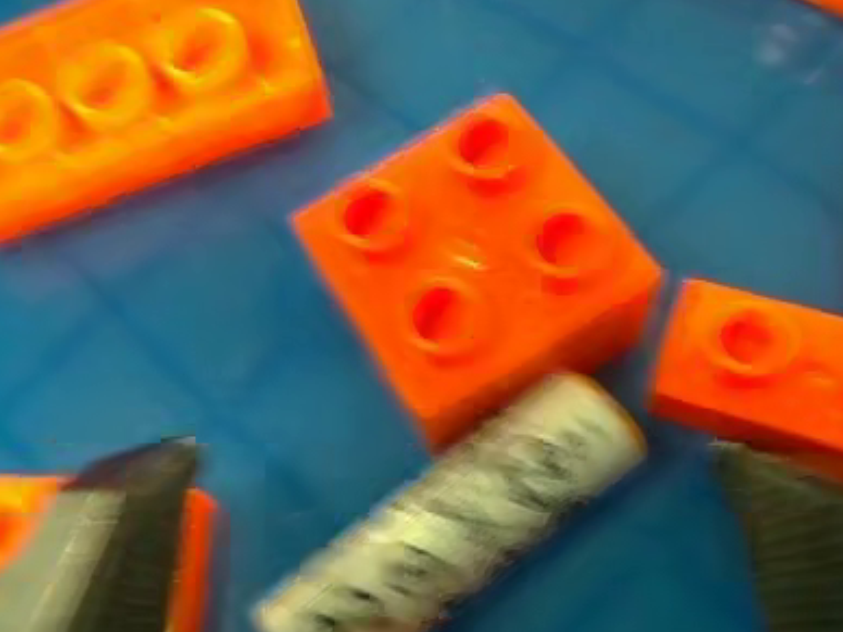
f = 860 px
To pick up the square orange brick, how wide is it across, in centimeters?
3.3cm or so.
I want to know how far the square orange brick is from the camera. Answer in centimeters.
Around 10.4cm.
